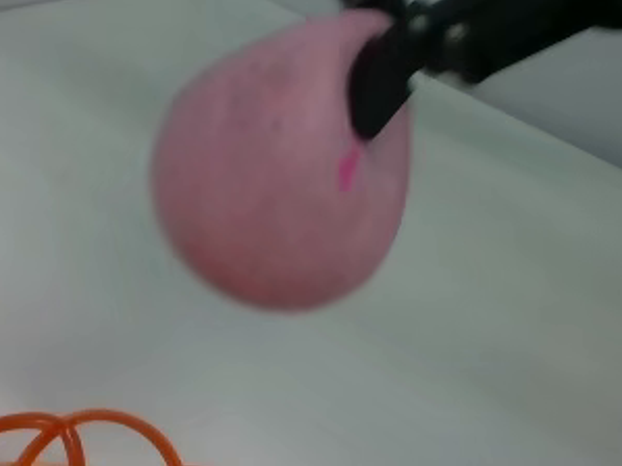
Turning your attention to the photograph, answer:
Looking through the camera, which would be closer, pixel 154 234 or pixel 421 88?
pixel 154 234

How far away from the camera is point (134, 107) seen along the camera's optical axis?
0.69 metres

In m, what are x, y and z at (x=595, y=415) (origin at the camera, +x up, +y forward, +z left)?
(-0.080, 0.568, -0.125)

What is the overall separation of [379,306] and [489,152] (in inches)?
10.61

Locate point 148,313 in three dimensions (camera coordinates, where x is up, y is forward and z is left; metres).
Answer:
(-0.032, 0.513, 0.065)

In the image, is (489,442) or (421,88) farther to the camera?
(421,88)

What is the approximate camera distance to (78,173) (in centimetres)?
59.7

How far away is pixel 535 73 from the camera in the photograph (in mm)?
905

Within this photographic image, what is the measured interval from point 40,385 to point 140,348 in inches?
2.01

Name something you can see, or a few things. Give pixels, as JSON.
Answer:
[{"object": "peach", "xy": [275, 173]}]

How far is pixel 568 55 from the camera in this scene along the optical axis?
89.2cm

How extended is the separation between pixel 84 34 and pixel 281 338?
1.011ft

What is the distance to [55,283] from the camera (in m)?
0.51

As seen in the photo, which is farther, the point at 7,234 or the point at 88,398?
the point at 7,234

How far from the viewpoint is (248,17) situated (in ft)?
2.95

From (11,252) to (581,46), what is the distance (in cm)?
50.4

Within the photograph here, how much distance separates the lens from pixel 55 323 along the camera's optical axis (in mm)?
484

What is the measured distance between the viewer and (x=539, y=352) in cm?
60.0
